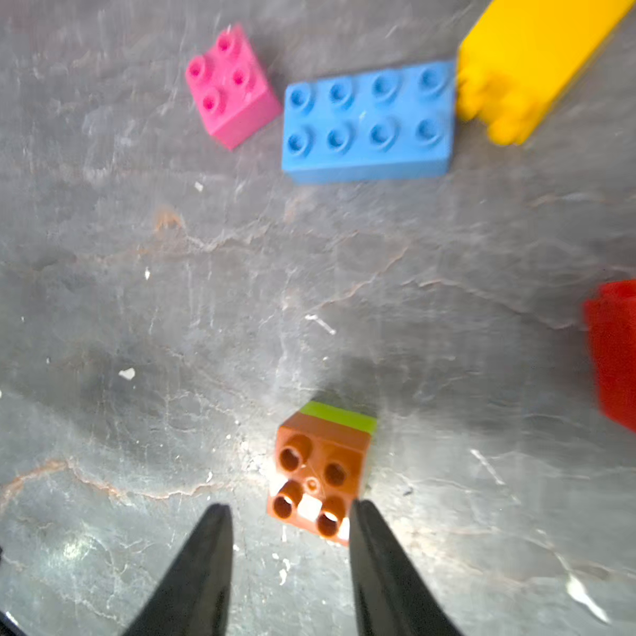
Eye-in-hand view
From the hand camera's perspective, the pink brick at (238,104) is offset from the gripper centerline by 4 inches up.
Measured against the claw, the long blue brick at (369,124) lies right.
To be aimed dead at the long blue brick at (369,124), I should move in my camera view up.
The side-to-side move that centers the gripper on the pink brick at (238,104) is 1 inch to the left.
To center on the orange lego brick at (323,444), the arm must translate right.
